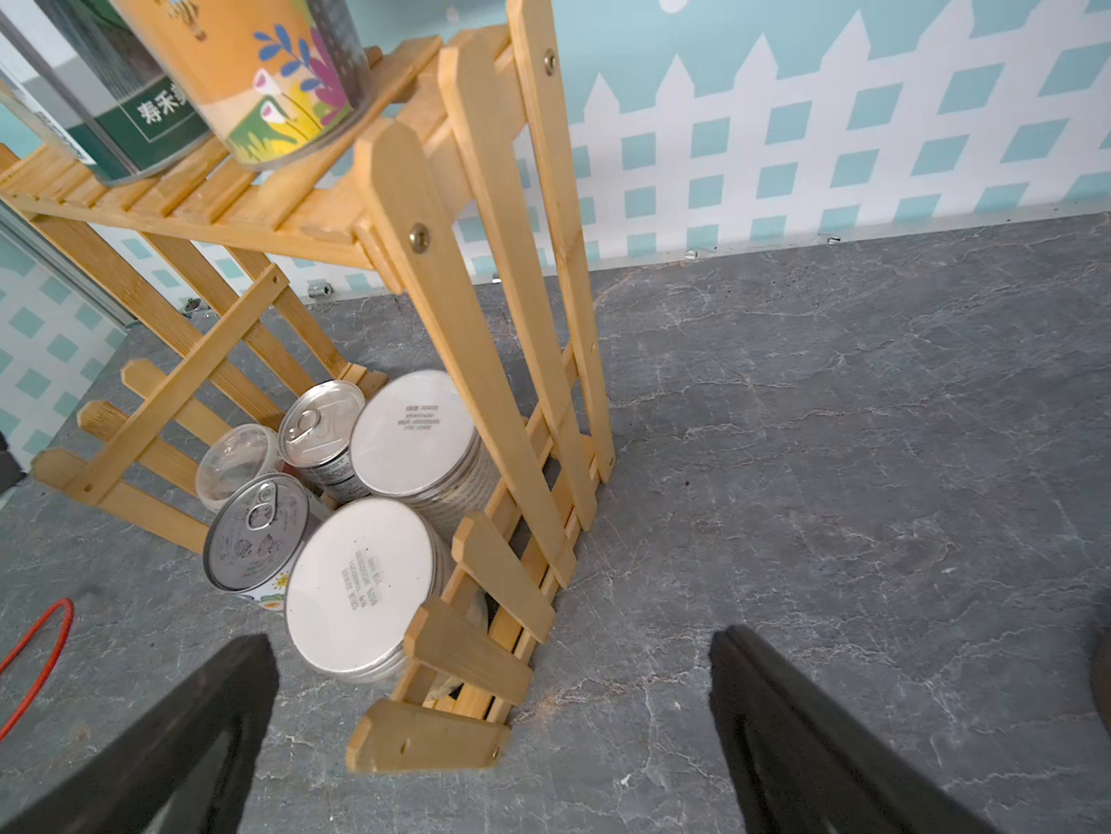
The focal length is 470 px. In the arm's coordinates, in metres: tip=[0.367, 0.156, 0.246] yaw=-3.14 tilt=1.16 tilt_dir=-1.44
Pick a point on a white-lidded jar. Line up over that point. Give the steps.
White-lidded jar: at (419, 450)
Where the gripper would land: (604, 761)
Error right in the image ≈ -0.080 m
Error up in the image ≈ 0.137 m
Image right, in the arm's axes = (cos(yaw), sin(yaw)) = (cos(-3.14), sin(-3.14)) = (-1.000, -0.002)
Image up, in the arm's axes = (-sin(yaw), cos(yaw)) = (0.002, -1.000)
Move = error right × image right + error up × image up = -0.080 × (-1.000, -0.002) + 0.137 × (0.002, -1.000) = (0.080, -0.137) m
New position = tip + move = (0.367, 0.156) + (0.080, -0.137) = (0.447, 0.019) m
Distance to move = √(0.080² + (-0.137)²) = 0.159 m
Already lined up (within 0.02 m)? 0.159 ≥ 0.02, so no
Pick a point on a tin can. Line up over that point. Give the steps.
Tin can: at (261, 531)
Where the gripper would land: (604, 761)
Error right in the image ≈ -0.194 m
Error up in the image ≈ 0.108 m
Image right, in the arm's axes = (cos(yaw), sin(yaw)) = (cos(-3.14), sin(-3.14)) = (-1.000, -0.002)
Image up, in the arm's axes = (-sin(yaw), cos(yaw)) = (0.002, -1.000)
Move = error right × image right + error up × image up = -0.194 × (-1.000, -0.002) + 0.108 × (0.002, -1.000) = (0.194, -0.108) m
New position = tip + move = (0.367, 0.156) + (0.194, -0.108) = (0.561, 0.048) m
Distance to move = √(0.194² + (-0.108)²) = 0.222 m
Already lined up (within 0.02 m)? 0.222 ≥ 0.02, so no
